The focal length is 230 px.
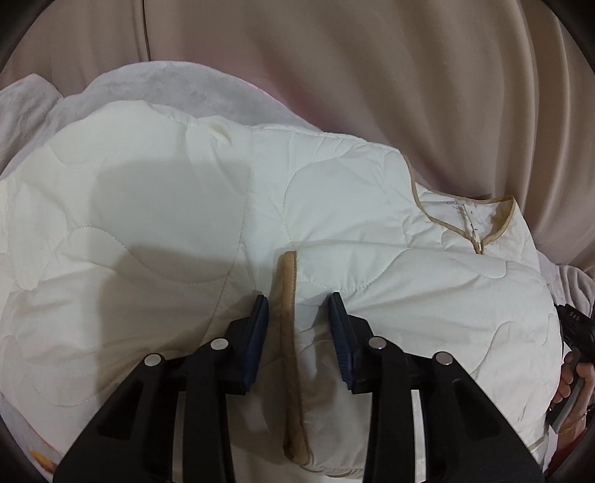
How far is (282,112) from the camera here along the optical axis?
20.5 centimetres

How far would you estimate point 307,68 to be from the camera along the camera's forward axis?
7.24 inches

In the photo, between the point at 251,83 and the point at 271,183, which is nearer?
the point at 271,183

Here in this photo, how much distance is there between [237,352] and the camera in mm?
75

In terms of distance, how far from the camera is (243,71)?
0.634ft

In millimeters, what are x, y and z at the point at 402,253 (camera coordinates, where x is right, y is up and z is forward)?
(70, -8, 143)

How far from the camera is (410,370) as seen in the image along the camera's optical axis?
2.63 inches

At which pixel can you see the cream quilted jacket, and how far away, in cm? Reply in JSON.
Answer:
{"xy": [156, 223], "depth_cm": 9.2}

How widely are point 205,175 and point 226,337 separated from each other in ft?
0.273

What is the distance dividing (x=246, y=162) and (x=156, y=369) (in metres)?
0.118

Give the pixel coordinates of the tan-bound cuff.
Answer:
(286, 298)

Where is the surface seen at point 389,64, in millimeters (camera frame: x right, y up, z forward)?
(89, 172, 159)

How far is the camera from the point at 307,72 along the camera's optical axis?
0.188 metres

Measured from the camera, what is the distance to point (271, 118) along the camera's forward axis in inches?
7.79

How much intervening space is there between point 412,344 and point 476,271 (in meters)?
0.103

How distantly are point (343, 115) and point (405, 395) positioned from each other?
25.3 centimetres

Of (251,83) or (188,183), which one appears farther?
(251,83)

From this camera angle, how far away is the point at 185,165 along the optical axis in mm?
109

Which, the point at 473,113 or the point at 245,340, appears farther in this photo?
the point at 473,113
